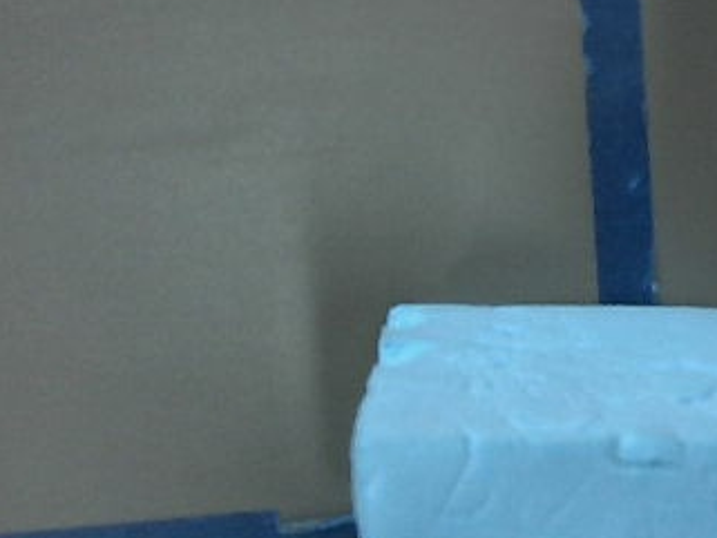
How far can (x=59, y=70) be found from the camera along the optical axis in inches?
6.98

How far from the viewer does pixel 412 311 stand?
16.0 cm

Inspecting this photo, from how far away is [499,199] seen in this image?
17.5cm

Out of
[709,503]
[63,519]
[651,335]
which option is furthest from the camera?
[63,519]

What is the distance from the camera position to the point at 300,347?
0.607 ft

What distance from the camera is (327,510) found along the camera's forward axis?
0.631 feet

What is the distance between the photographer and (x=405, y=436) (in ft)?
0.410

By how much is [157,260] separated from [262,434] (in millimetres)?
36

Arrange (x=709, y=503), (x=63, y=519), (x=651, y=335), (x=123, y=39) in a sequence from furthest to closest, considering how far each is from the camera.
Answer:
(x=63, y=519), (x=123, y=39), (x=651, y=335), (x=709, y=503)

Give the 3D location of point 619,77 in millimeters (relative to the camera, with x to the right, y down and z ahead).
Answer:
(43, -32, 167)

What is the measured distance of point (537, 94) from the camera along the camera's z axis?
17.0 centimetres

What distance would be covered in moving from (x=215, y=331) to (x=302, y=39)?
2.09 inches

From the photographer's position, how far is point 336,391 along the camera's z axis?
7.34 inches

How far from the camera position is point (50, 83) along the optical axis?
0.584ft

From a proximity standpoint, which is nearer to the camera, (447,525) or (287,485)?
(447,525)

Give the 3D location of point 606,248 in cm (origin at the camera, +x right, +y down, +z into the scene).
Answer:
(4.3, -0.3, 17.5)

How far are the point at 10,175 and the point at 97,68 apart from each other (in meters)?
0.024

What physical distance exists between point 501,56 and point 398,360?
57 millimetres

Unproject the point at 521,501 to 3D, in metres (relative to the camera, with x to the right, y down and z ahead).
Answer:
(0.020, 0.028, 0.125)

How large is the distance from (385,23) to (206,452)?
3.24 inches

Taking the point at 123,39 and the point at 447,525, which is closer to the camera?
the point at 447,525

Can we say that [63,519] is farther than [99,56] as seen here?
Yes

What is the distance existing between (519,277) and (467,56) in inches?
1.54
